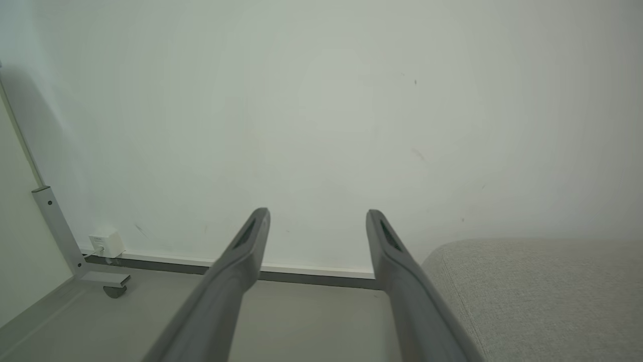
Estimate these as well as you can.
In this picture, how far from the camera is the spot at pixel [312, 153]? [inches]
25.3 in
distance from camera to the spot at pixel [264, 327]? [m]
0.683 m
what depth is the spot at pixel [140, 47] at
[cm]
60.8 cm
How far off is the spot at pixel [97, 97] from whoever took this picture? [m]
0.687 m
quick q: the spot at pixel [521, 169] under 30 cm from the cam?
No
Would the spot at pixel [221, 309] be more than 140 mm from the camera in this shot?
No
